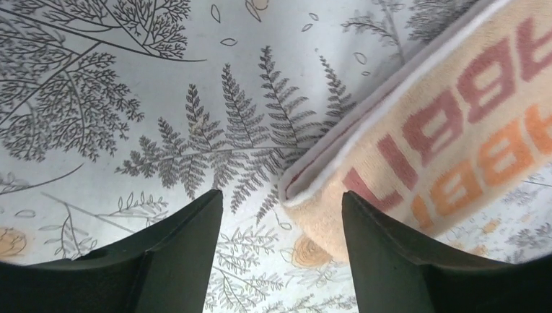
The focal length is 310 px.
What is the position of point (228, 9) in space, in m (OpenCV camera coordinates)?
(-0.020, -0.061, 0.128)

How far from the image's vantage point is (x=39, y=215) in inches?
5.73

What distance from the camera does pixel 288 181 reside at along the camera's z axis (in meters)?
0.178

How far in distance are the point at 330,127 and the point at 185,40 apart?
8.6cm

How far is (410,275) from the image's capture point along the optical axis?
0.069 meters

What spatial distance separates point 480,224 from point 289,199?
0.206 metres

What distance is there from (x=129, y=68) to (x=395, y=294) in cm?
12.5

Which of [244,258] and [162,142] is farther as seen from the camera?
[244,258]

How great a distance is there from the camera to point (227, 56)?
0.137m

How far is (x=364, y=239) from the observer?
10.8cm

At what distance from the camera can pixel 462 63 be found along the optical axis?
0.163m

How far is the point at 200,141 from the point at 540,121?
0.711 ft

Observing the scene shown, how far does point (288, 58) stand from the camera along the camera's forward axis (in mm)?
146

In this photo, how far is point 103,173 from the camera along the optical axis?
0.145m

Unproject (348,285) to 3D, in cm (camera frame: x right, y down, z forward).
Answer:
(6.0, 10.7, 25.3)

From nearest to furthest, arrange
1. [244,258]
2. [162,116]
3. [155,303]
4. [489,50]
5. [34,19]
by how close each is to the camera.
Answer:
[155,303], [34,19], [162,116], [489,50], [244,258]

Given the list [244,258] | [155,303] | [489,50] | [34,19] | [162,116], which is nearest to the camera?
[155,303]

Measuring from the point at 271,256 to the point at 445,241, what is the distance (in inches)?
6.51

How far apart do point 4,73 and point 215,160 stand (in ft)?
0.286

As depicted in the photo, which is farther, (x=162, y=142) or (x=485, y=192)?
(x=485, y=192)

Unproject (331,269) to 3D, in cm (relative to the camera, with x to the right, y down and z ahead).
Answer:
(4.2, 8.6, 23.4)

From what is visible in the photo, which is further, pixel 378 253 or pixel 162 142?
pixel 162 142

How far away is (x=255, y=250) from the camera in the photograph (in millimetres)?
199
